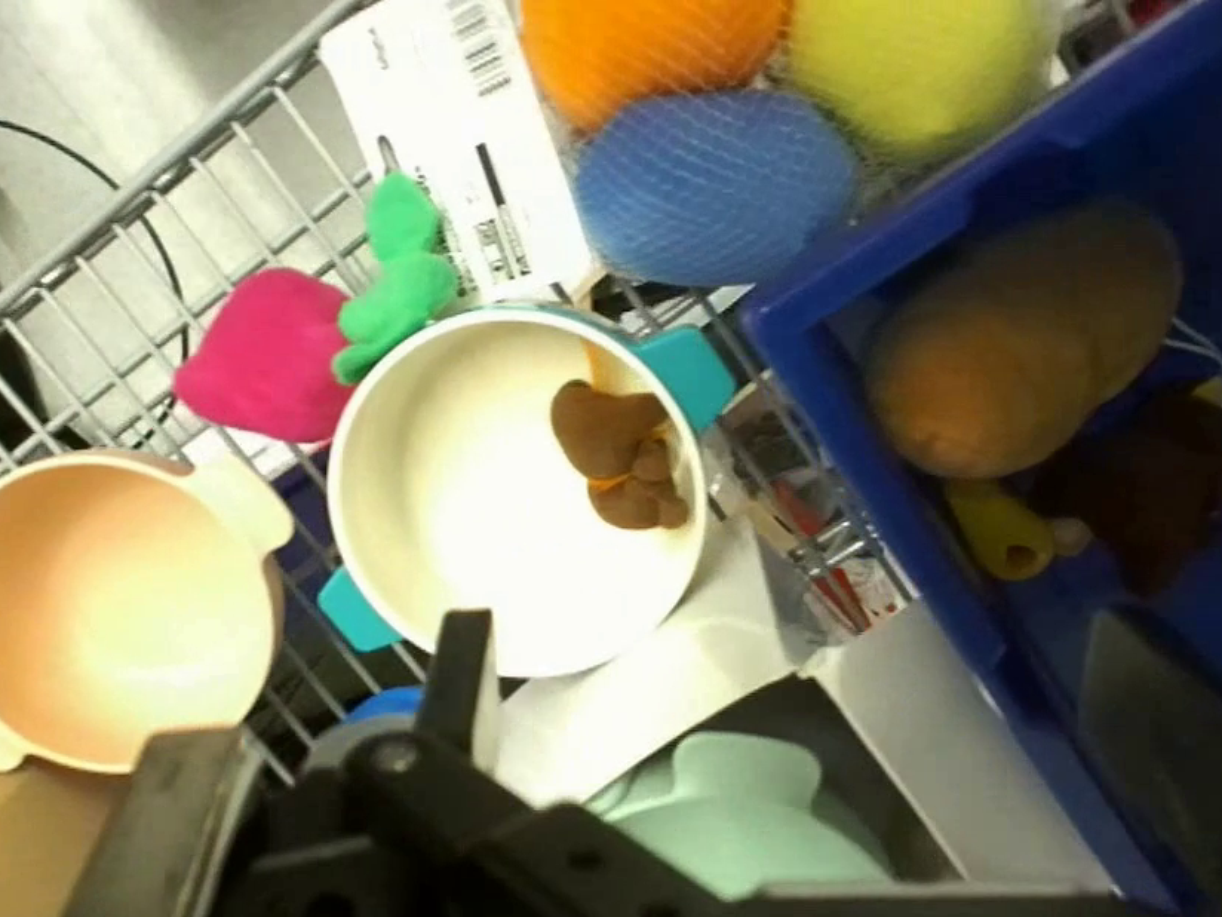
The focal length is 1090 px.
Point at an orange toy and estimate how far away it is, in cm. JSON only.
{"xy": [613, 49], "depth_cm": 31.8}
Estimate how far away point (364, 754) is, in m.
0.11
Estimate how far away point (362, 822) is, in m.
0.11
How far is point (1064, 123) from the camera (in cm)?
23.8
